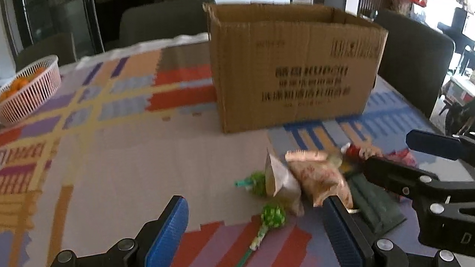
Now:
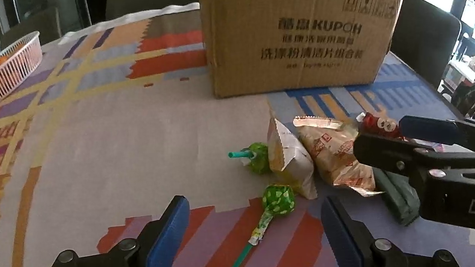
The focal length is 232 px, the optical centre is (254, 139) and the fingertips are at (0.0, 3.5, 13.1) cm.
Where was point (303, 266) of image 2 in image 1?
out of view
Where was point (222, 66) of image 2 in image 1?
[229, 108]
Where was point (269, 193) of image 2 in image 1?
[265, 211]
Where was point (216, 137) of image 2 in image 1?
[224, 167]
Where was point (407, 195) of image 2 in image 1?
[381, 212]
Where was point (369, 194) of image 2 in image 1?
[349, 211]
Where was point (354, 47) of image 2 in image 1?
[342, 86]
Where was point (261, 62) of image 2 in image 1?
[262, 104]
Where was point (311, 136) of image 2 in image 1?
[298, 167]
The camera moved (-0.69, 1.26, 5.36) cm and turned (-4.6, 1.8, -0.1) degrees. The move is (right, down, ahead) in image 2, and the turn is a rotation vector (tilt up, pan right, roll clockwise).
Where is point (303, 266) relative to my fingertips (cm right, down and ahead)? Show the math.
Same point in image 1: out of view, so can't triangulate
Depth ~ 14.3 cm
Right of the camera ~ 3.4 cm
Down from the camera ~ 9.0 cm
From the fingertips = (right, down, depth) - fingertips = (3.4, 9.0, 14.3) - (0.0, 3.5, 13.1) = (3.4, 5.5, 1.2) cm
Between the fingers? no
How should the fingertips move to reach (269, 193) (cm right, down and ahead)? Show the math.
Same point in image 1: (265, 211)
Lens distortion: too large to triangulate
Depth ~ 16.1 cm
Right of the camera ~ 1.0 cm
Down from the camera ~ 3.9 cm
From the fingertips = (right, down, depth) - fingertips = (1.0, 3.9, 16.1) - (0.0, 3.5, 13.1) = (1.0, 0.4, 3.0) cm
Between the fingers? no
